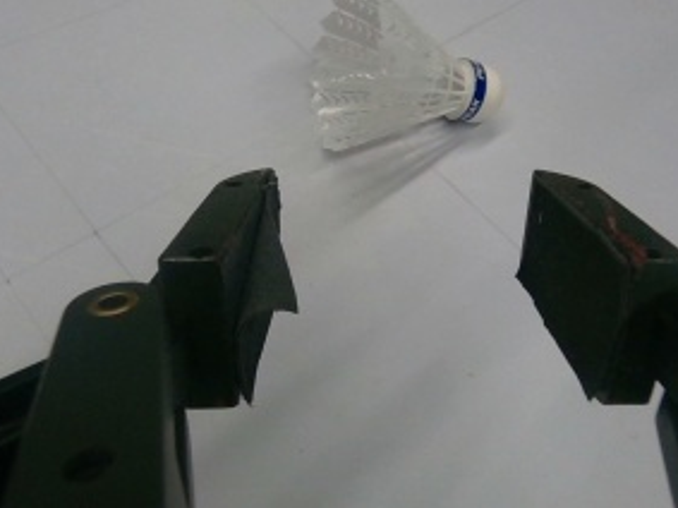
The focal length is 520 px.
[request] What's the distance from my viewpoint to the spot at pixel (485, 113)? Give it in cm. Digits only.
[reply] 21.9
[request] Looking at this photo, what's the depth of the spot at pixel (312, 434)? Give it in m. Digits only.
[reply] 0.161
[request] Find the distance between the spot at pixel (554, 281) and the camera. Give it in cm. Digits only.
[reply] 9.6
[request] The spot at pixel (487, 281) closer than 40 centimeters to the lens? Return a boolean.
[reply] true
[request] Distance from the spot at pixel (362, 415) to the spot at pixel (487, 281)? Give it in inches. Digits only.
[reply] 2.7
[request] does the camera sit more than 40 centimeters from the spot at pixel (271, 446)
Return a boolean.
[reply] false
